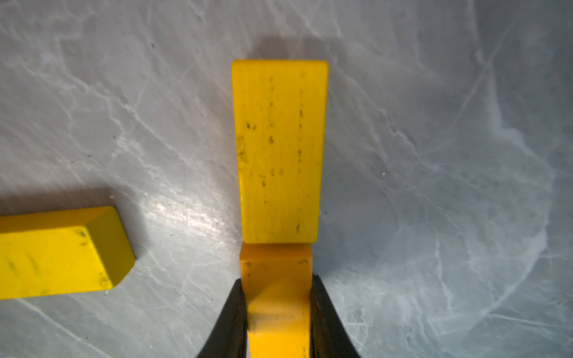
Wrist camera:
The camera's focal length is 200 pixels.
The spot at (383, 117) sits 7.7 centimetres from the camera.
The spot at (96, 193) appears at a camera distance of 8.4 centimetres.
The z-distance from the camera to the spot at (381, 47) is 7.0 centimetres.
From where the picture was taken, the spot at (137, 290) is about 10.1 centimetres away.
The distance separating the spot at (482, 249) and the spot at (137, 290) is roughly 17.2 centimetres.
From the viewpoint of this photo, the spot at (193, 145) is 7.9 centimetres away.
The spot at (338, 264) lies at roughly 9.9 centimetres from the camera.
The estimated distance from the spot at (193, 145) to the spot at (383, 117) is 7.5 centimetres.
